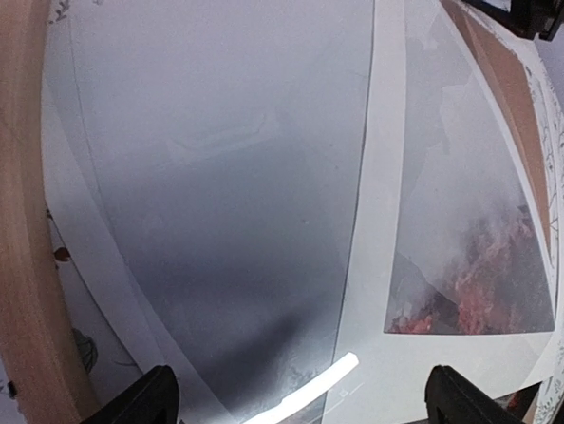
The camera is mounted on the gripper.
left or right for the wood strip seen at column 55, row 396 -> left
